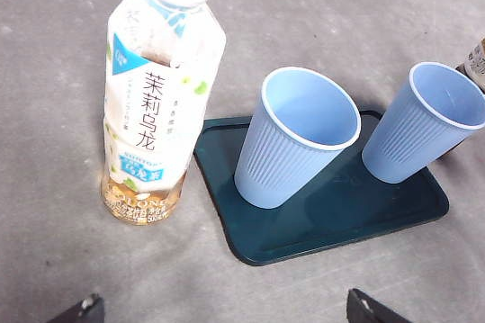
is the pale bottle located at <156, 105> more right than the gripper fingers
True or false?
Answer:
false
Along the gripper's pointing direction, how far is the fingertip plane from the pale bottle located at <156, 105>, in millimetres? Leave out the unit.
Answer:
133
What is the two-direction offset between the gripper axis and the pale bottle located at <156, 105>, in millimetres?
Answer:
left by 41; up by 43
